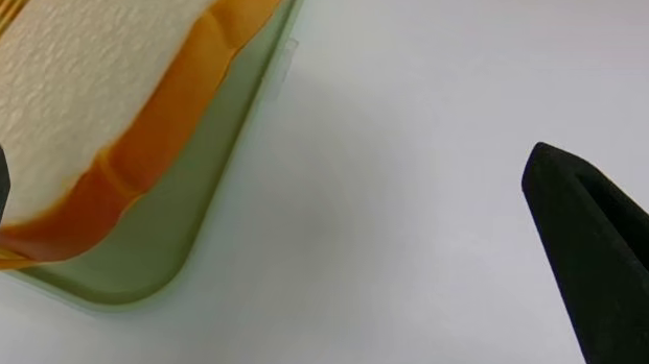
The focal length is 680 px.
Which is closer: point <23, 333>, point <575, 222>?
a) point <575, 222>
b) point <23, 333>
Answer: a
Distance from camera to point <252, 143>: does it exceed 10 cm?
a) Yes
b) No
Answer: a
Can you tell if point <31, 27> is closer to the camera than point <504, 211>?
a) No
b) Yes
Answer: b
